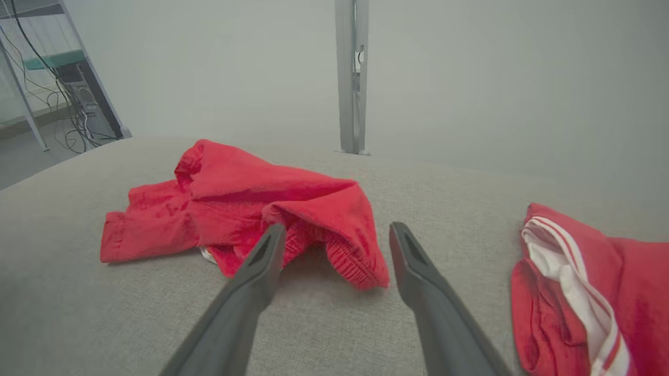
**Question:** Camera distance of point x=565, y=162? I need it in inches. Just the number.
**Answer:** 22.3

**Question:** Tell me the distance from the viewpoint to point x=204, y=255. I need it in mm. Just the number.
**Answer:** 248

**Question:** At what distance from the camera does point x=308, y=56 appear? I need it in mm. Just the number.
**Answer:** 639

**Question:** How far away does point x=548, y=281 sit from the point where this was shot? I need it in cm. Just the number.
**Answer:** 19.2

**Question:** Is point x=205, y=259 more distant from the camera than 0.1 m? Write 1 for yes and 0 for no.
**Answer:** 1

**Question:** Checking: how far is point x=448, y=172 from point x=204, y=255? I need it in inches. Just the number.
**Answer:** 13.5

